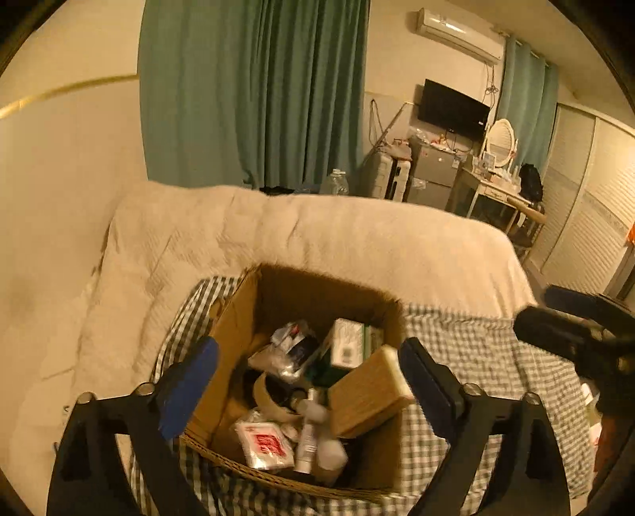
[request] The checked cloth seen at (476, 341) vs the cream quilt seen at (318, 230): is the first one nearer the camera?
[reply] Yes
[request] In this photo, does the open cardboard box seen at (238, 330) lie less than 100 mm from the point the shot was taken from?
[reply] No
[request] The surface at (440, 196) to the cream quilt seen at (318, 230), how far?
[reply] 1784 mm
[request] From the camera's point of view, is the surface at (226, 231) or the surface at (440, 196) farther away?
[reply] The surface at (440, 196)
[request] distance from camera to the surface at (318, 146)?
[reply] 2087 mm
